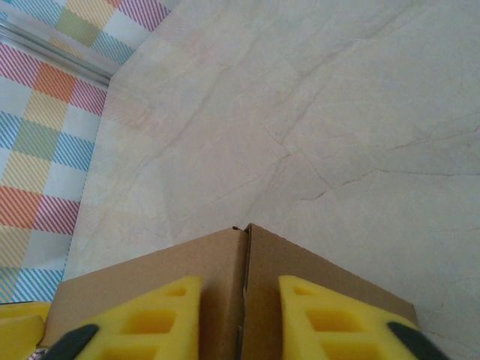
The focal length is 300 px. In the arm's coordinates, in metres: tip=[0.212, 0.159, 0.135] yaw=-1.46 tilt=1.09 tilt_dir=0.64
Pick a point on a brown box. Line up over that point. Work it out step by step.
Brown box: at (241, 264)
Going straight down, the gripper lands at: (241, 292)
Error right in the picture ≈ 0.006 m
Error up in the picture ≈ 0.007 m
Picture right, in the arm's axes = (cos(yaw), sin(yaw)) = (cos(-1.46), sin(-1.46)) = (0.111, -0.994)
Picture up, in the arm's axes = (-sin(yaw), cos(yaw)) = (0.994, 0.111)
Move = error right × picture right + error up × picture up = 0.006 × (0.111, -0.994) + 0.007 × (0.994, 0.111) = (0.008, -0.005) m
Target = tip + move = (0.212, 0.159) + (0.008, -0.005) = (0.220, 0.154) m
Distance to move = √(0.008² + (-0.005)²) = 0.009 m
Already lined up (within 0.02 m)? 0.009 < 0.02, so yes
